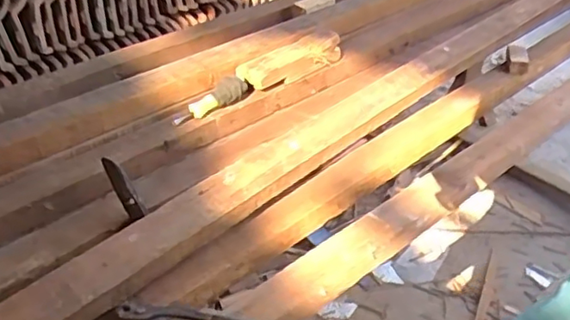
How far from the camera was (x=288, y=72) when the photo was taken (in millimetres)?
1018

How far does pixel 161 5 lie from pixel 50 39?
14.29 inches

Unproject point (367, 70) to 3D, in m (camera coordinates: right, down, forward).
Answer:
(0.158, -0.173, 1.168)

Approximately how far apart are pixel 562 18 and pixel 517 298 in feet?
2.633

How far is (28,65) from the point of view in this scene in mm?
1628

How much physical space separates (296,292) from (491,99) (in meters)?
0.636

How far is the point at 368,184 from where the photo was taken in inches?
37.06

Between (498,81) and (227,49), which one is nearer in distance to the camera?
(227,49)

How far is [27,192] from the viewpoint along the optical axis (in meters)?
0.767

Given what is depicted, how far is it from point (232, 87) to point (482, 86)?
513 millimetres

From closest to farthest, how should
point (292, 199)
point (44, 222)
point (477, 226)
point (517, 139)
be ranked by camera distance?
1. point (44, 222)
2. point (292, 199)
3. point (517, 139)
4. point (477, 226)

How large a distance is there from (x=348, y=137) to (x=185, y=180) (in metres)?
0.246

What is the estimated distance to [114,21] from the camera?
1756 millimetres

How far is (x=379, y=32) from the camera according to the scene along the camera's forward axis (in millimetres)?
1229

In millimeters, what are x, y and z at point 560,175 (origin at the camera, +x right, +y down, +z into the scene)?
(1061, 58, 2334)

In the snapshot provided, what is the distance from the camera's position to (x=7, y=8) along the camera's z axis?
1.528 m

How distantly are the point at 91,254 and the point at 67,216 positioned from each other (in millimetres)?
130

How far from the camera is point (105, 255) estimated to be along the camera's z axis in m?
0.680

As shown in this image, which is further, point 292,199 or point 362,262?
point 292,199

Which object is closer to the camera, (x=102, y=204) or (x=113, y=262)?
(x=113, y=262)

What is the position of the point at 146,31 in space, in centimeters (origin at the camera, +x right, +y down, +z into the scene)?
(-42.0, -39.2, 184.7)

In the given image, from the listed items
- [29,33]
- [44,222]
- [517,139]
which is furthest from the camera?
[29,33]

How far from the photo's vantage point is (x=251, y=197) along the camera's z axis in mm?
781
